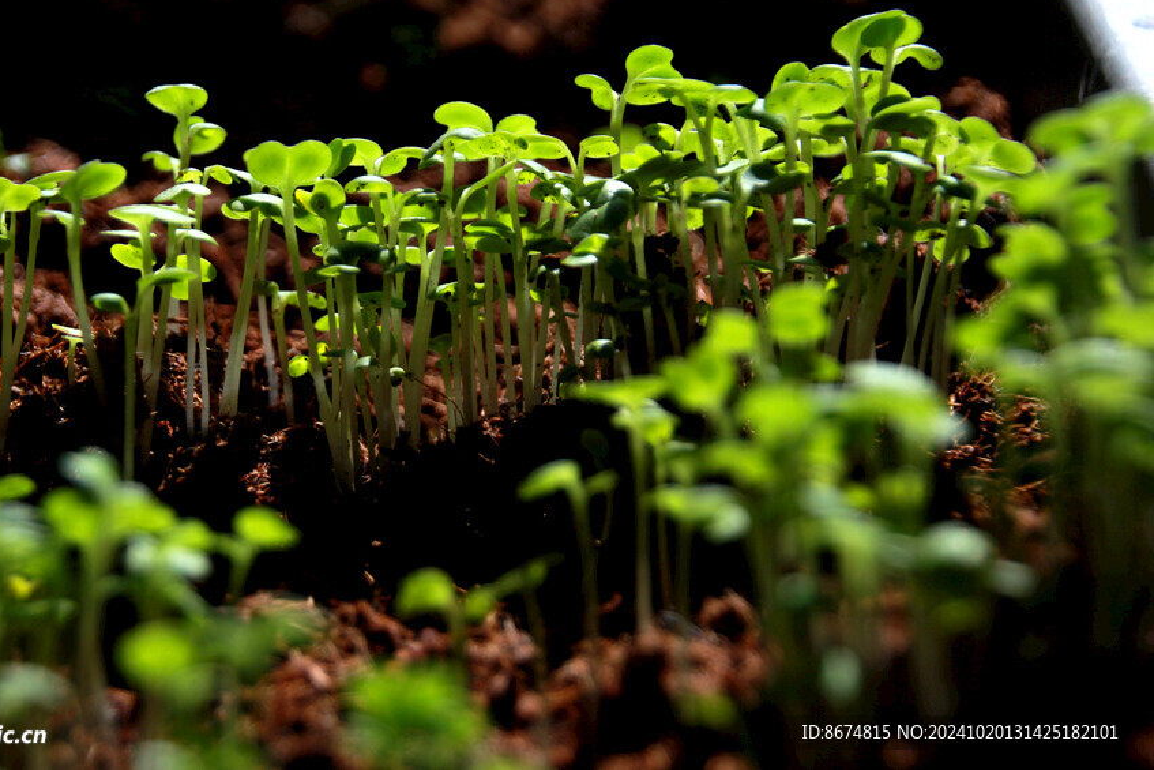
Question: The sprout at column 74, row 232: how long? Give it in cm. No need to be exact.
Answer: It's 4 cm long.

